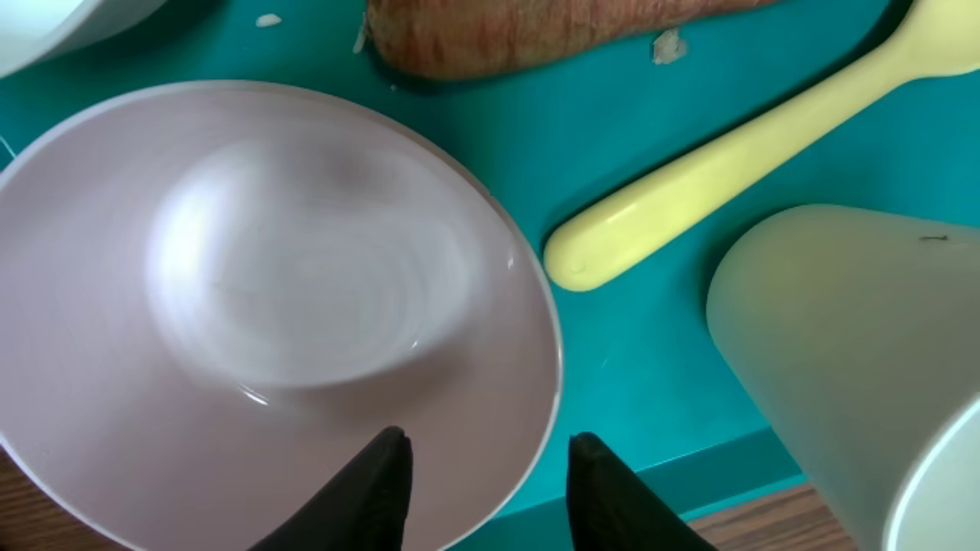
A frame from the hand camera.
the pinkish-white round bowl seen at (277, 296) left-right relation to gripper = Left.
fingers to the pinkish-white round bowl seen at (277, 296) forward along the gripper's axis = 2 inches.
